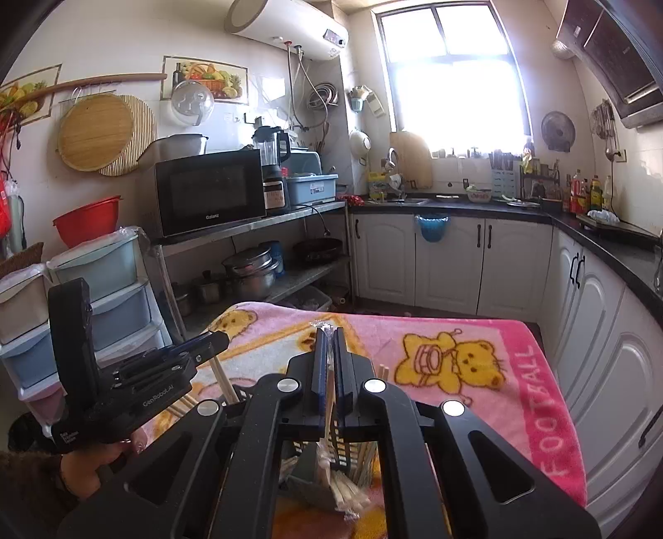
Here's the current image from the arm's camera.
What's the range from the camera to the holder at pixel (x=305, y=477), in centimetres? Return JSON.
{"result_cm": 16}

What's the range from the camera to the spot at (x=442, y=163), in centimetres? Return JSON.
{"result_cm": 166}

What's the range from the camera to the spot at (x=399, y=147), in centimetres? Return JSON.
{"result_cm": 173}

What's the range from the camera to the spot at (x=257, y=356), in centimetres? Return JSON.
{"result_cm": 50}

